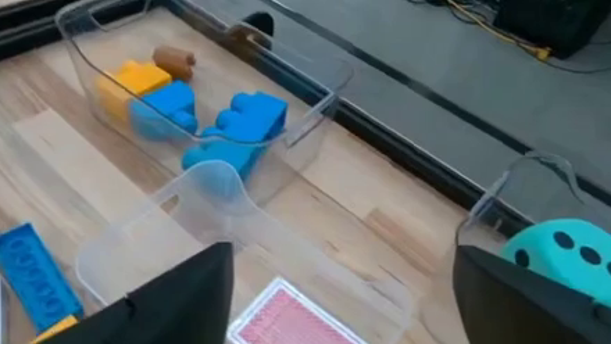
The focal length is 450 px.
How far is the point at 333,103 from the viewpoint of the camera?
1.440 feet

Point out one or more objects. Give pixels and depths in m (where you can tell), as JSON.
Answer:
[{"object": "small clear bin", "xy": [275, 260]}, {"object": "pink-backed card pack", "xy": [295, 337], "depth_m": 0.356}]

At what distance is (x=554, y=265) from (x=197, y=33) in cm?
51.0

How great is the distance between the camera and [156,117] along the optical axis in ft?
1.32

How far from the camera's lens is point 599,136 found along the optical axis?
84.61 inches

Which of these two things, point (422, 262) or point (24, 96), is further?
point (24, 96)

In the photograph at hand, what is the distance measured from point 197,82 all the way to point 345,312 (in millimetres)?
330

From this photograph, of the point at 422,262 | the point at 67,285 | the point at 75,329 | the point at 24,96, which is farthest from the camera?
the point at 24,96

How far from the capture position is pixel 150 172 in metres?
0.45

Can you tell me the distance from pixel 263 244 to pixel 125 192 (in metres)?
0.14

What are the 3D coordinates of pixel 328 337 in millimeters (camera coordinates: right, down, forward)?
(18, 134, 361)

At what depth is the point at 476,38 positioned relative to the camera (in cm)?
261.4

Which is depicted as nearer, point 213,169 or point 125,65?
point 213,169

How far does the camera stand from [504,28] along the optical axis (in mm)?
2737

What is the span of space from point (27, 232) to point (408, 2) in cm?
277.7

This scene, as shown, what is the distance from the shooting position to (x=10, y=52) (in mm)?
529

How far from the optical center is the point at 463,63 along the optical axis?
240.3 cm

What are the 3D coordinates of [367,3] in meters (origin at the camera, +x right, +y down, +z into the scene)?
(0.361, -0.986, 2.677)
